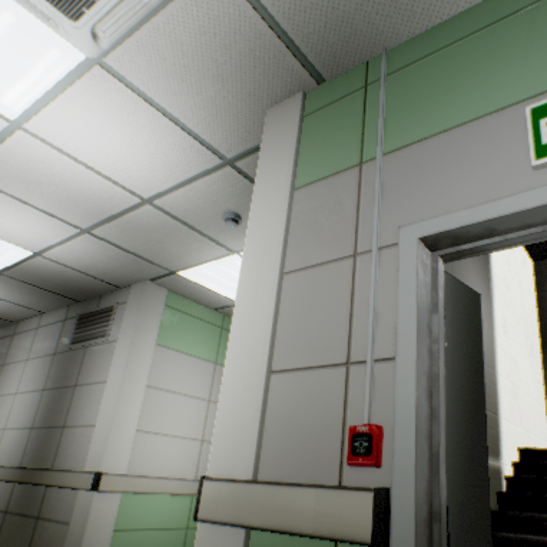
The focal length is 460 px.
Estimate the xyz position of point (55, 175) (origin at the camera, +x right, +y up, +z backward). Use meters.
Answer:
(-1.66, 0.74, -4.01)

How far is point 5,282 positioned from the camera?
6.40 meters

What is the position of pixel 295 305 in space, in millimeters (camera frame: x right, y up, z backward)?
(116, -157, -2151)

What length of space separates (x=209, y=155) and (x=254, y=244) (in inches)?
47.9

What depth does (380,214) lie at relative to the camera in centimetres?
201

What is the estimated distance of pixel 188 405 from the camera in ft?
18.9

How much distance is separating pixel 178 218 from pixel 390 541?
11.4 ft

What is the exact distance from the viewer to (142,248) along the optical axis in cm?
497

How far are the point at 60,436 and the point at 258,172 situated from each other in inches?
177

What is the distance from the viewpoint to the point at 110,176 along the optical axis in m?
3.90

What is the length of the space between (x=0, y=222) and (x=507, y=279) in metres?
5.92

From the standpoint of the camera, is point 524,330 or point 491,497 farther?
point 524,330

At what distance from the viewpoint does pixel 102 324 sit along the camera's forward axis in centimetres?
606

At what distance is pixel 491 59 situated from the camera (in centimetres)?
194

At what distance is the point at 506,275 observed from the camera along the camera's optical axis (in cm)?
595

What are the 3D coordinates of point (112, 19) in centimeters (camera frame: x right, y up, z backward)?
(-77, 125, -256)

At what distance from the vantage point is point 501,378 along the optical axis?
496 cm

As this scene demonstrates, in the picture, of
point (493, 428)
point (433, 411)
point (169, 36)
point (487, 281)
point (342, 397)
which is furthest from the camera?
point (487, 281)

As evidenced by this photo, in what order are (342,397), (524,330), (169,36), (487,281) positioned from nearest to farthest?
(342,397)
(169,36)
(487,281)
(524,330)

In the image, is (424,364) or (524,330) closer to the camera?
(424,364)

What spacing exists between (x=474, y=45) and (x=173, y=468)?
5.16 m

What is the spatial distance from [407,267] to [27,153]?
3.18 meters

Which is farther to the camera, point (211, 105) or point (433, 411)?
point (211, 105)
